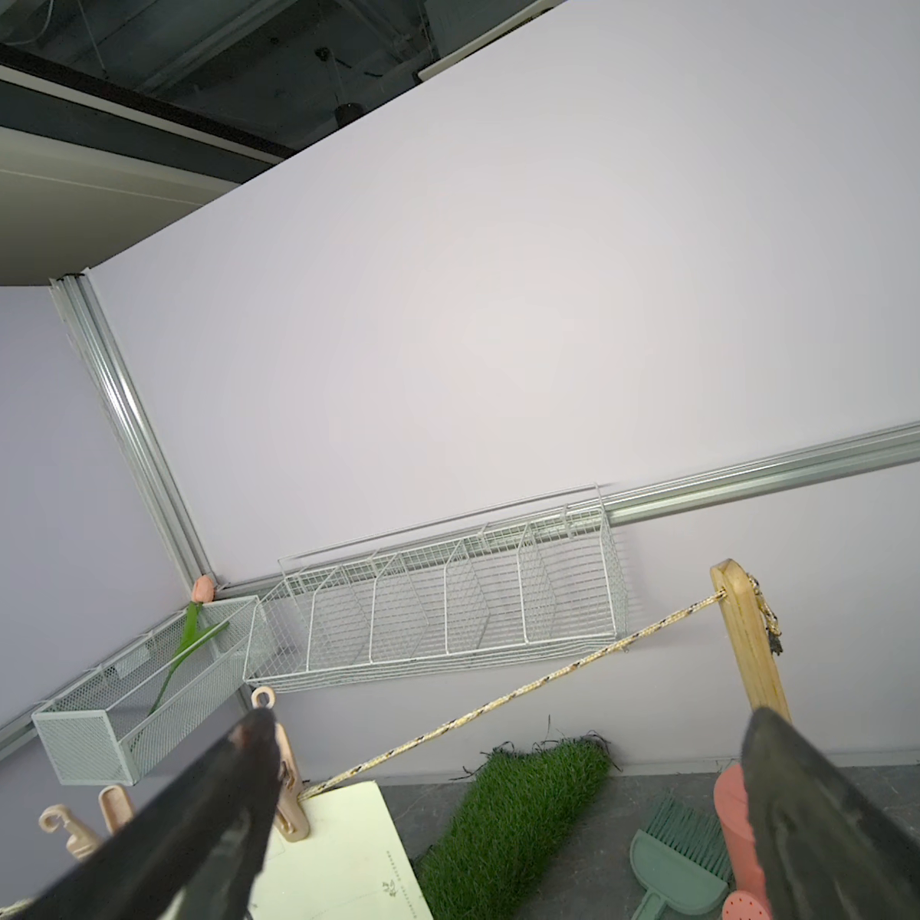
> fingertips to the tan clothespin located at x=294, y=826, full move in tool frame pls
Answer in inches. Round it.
5 inches left / 8 inches down / 4 inches forward
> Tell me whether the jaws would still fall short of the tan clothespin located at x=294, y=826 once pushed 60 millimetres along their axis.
yes
